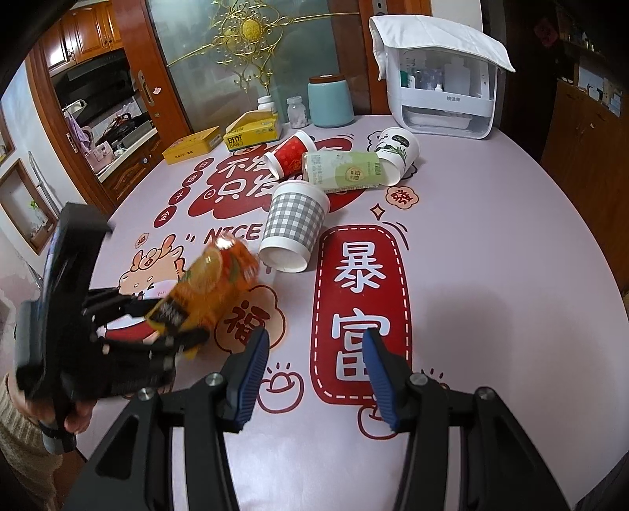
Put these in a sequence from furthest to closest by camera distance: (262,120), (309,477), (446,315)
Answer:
(262,120) → (446,315) → (309,477)

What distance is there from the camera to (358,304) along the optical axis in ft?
0.769

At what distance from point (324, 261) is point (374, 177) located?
0.144m

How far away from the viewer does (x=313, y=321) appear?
0.231 metres

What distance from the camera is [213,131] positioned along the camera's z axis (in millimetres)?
572

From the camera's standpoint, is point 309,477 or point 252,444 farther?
point 252,444

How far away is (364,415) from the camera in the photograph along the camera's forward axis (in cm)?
17.0

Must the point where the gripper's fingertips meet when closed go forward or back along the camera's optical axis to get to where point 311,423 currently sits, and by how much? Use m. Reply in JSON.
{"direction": "forward", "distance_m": 0.044}

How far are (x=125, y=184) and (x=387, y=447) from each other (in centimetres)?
172.8

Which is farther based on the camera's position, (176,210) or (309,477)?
(176,210)

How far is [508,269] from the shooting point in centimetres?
22.5

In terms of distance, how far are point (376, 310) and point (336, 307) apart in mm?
40

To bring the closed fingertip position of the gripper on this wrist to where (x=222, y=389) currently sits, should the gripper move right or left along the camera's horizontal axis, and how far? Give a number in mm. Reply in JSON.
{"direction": "left", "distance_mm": 35}

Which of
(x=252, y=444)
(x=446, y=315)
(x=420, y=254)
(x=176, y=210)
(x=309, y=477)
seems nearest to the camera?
(x=309, y=477)

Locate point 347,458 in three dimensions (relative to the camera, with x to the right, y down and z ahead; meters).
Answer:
(0.026, 0.152, 0.150)

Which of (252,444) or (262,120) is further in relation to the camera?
(262,120)

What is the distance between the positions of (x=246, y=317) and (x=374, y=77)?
667 millimetres

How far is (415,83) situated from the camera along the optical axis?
35.5 cm

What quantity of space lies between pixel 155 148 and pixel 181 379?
182.5 cm

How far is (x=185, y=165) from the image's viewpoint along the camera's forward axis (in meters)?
0.559

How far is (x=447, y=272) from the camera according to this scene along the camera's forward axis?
0.782 feet

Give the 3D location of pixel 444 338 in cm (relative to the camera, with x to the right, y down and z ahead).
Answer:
(12.1, 6.3, 19.7)

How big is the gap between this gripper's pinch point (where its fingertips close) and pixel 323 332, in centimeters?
9.6

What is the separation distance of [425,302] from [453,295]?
1.35 inches

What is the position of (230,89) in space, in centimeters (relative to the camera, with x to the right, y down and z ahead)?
(-26.3, -56.4, 55.8)

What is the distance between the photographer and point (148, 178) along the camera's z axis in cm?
59.0

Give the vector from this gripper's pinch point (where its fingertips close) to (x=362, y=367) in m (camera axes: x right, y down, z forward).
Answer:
(0.040, 0.048, 0.067)
